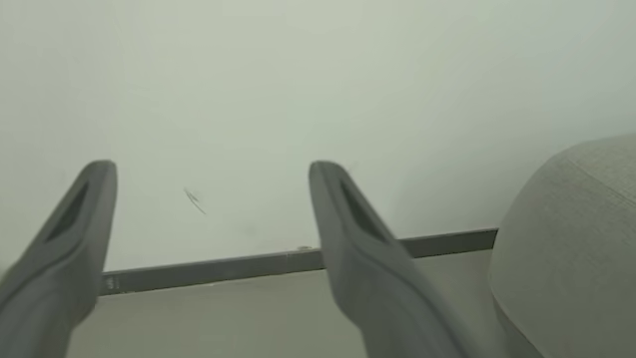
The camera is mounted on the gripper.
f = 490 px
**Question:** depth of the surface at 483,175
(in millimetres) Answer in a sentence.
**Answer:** I'd estimate 984 mm.

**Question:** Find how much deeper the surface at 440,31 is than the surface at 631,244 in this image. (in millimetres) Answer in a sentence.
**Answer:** The gap is 243 mm.

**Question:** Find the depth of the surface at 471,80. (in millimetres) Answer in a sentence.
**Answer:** It's 869 mm away.

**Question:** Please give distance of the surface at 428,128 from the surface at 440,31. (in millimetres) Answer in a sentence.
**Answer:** I get 171 mm.

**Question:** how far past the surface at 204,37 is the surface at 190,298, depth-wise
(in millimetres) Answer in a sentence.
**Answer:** Depth difference is 171 mm.

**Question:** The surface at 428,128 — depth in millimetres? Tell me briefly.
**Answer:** Around 894 mm.

